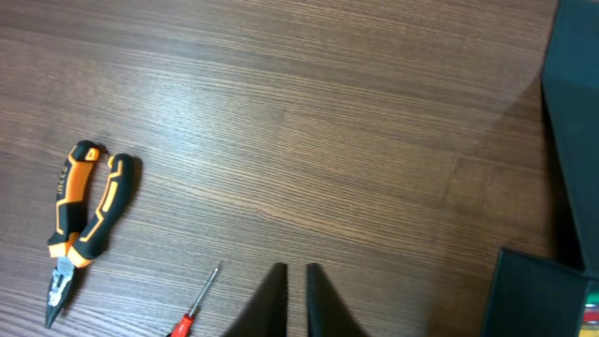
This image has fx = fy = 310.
### If the wrist camera were aimed at the pliers at (78,239), which way should it pan to aim at the screwdriver at (190,317), right or left? Format: JSON
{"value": "right"}

### If someone behind the camera can't find the screwdriver at (190,317), should I say check to the left or right of the pliers at (78,239)? Format: JSON
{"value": "right"}

